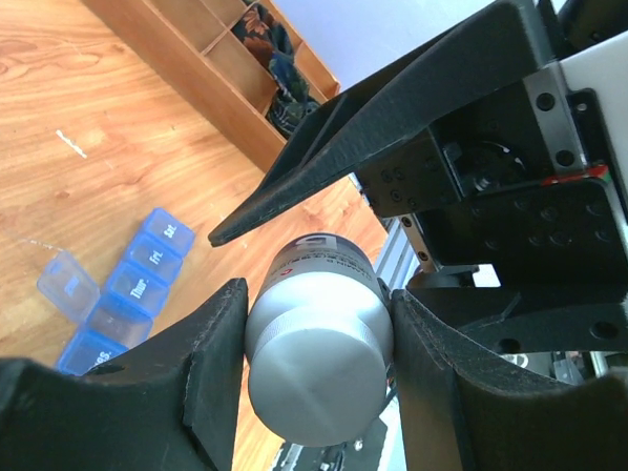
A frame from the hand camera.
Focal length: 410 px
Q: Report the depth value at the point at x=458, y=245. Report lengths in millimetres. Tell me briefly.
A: Around 181mm.
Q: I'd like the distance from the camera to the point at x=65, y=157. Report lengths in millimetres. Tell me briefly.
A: Approximately 313mm.
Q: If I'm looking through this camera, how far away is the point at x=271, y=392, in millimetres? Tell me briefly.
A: 112mm, roughly.
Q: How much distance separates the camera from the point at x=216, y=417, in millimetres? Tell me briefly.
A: 86mm from the camera.
